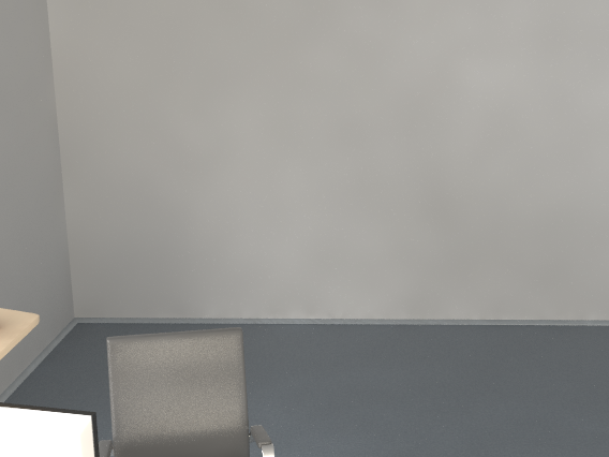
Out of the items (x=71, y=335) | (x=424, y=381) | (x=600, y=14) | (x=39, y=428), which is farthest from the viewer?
(x=71, y=335)

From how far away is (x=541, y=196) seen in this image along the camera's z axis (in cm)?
641

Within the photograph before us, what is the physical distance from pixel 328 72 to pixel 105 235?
6.28 feet

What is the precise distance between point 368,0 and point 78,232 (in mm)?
2530

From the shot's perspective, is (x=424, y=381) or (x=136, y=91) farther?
(x=136, y=91)

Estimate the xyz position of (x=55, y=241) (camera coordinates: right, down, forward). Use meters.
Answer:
(-1.65, 0.09, 6.49)

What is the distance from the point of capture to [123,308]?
683cm

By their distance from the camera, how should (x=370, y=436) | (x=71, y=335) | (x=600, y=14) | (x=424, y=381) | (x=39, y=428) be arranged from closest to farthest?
(x=39, y=428) < (x=370, y=436) < (x=424, y=381) < (x=600, y=14) < (x=71, y=335)

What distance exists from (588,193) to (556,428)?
200 centimetres

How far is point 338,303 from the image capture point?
6702mm

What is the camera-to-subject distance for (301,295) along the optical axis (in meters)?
6.71

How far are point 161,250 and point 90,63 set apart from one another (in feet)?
4.36

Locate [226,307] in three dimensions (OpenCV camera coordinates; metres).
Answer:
(-0.55, 0.56, 6.77)

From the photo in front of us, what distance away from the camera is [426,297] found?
21.8ft

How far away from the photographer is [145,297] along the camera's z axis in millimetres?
6802

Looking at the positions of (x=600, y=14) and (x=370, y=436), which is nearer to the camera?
(x=370, y=436)

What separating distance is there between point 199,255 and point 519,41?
2.61 meters

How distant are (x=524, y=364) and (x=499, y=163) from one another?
54.7 inches

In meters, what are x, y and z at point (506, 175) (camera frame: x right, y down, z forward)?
(1.37, -0.36, 6.40)

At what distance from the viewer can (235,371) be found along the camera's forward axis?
138 inches

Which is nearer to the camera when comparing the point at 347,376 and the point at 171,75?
the point at 347,376

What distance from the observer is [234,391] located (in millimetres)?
3491

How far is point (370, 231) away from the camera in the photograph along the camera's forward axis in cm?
656
